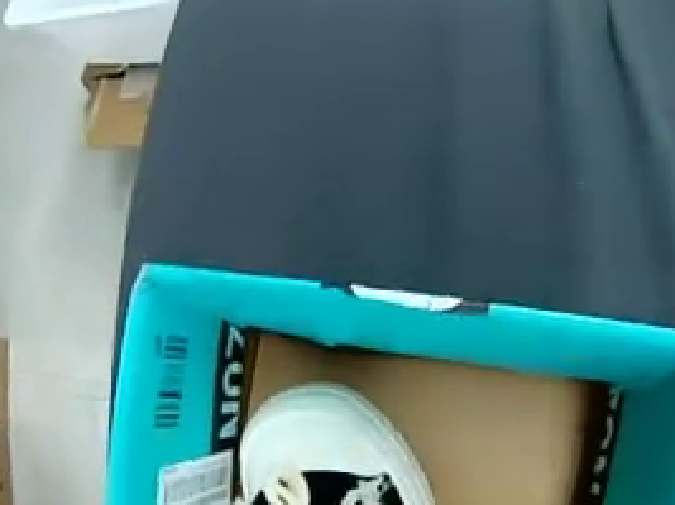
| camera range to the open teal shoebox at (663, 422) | 187 mm. |
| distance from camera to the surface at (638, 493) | 190 mm. |
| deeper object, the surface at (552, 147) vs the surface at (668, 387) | The surface at (552, 147). |
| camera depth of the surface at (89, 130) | 952 mm. |
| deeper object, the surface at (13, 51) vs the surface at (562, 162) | The surface at (13, 51). |
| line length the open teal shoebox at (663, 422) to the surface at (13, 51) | 2104 mm. |
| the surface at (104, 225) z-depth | 1297 mm. |
